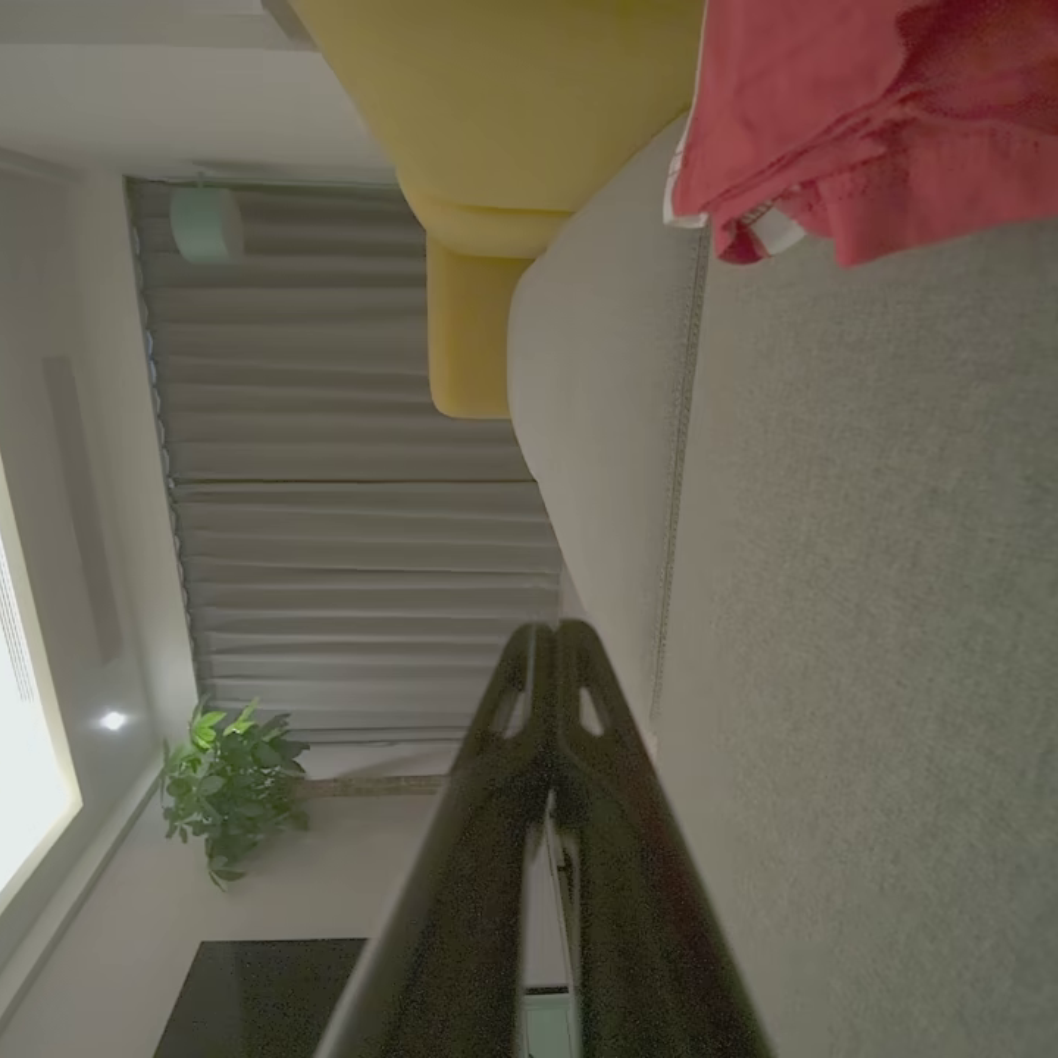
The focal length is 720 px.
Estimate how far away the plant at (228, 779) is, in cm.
341.9
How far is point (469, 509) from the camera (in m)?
3.85
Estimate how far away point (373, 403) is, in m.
3.63
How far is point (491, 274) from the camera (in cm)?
261.7
